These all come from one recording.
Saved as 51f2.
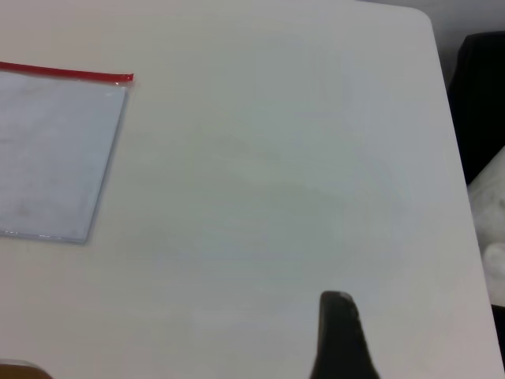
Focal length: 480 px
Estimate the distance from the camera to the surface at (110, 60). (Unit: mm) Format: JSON {"estimate_mm": 634}
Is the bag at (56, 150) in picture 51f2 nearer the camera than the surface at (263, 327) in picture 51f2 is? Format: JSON {"estimate": false}
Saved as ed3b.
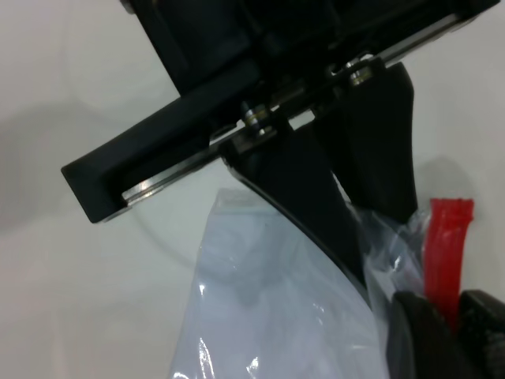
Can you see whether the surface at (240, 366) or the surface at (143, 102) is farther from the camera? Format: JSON {"estimate": "surface at (143, 102)"}
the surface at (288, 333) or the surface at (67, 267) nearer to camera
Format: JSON {"estimate": "surface at (288, 333)"}
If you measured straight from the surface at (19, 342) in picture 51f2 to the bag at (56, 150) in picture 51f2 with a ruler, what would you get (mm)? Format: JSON {"estimate_mm": 214}
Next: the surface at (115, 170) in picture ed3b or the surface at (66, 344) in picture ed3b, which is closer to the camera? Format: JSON {"estimate": "surface at (115, 170) in picture ed3b"}
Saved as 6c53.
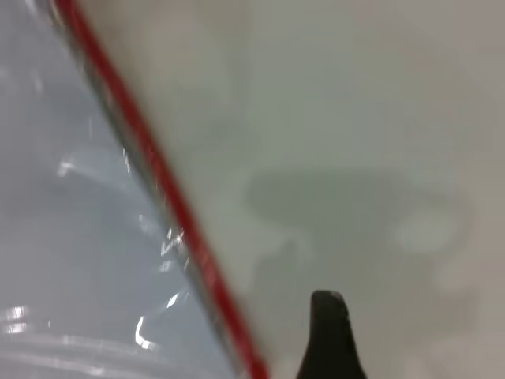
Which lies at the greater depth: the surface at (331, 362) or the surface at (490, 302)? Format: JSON {"estimate": "surface at (490, 302)"}
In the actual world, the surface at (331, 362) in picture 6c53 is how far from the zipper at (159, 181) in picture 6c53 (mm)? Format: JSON {"estimate_mm": 200}
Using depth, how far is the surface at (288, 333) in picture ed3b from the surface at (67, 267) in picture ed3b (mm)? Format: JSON {"estimate_mm": 164}
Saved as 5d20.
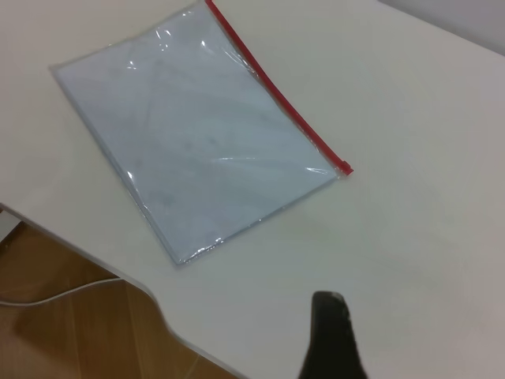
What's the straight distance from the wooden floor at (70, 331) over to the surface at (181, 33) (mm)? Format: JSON {"estimate_mm": 878}
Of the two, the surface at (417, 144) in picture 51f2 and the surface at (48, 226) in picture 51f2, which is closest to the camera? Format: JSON {"estimate": "surface at (48, 226) in picture 51f2"}
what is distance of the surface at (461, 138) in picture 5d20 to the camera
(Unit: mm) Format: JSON {"estimate_mm": 619}
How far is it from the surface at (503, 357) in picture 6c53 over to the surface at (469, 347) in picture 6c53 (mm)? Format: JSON {"estimate_mm": 22}
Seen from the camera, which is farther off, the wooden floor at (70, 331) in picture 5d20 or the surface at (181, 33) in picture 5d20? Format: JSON {"estimate": "wooden floor at (70, 331) in picture 5d20"}
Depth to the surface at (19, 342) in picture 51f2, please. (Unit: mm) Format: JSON {"estimate_mm": 443}
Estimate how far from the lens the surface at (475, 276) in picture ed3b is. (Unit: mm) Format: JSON {"estimate_mm": 252}
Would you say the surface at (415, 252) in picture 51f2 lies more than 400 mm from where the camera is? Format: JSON {"estimate": true}
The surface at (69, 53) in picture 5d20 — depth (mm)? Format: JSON {"estimate_mm": 630}
